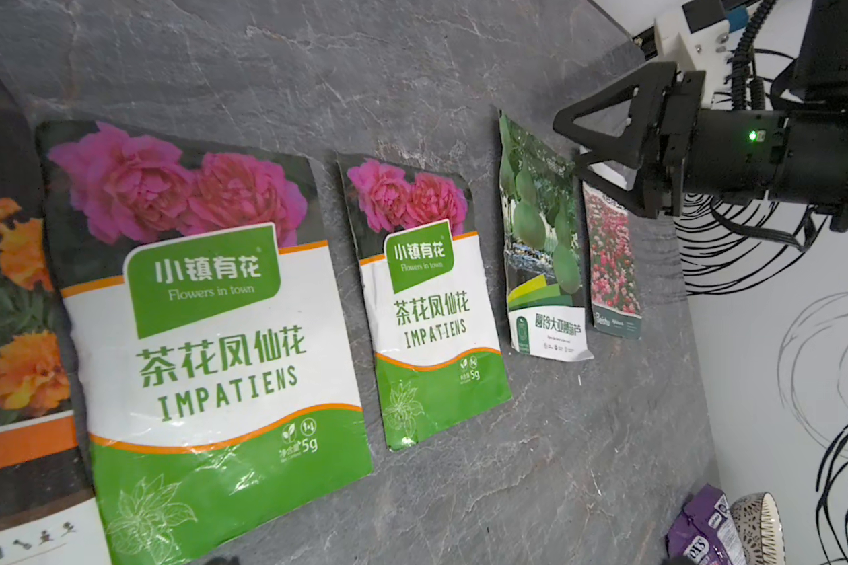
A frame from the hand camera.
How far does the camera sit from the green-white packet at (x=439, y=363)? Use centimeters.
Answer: The depth is 26.2 centimeters.
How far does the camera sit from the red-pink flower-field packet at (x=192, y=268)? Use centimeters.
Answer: The depth is 17.3 centimeters.
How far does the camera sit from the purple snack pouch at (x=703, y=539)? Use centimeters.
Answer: The depth is 48.6 centimeters.
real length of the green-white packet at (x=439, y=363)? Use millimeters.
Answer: Probably 143 millimeters.
